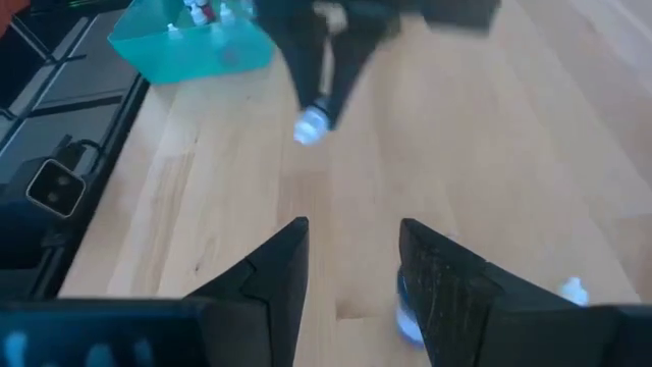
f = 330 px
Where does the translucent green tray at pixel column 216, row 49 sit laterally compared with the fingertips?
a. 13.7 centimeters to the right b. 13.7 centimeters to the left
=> b
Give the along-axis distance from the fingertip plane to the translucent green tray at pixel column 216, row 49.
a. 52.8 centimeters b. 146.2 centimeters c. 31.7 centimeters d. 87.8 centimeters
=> c
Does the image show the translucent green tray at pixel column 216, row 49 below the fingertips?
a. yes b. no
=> b
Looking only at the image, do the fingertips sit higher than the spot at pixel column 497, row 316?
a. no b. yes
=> b
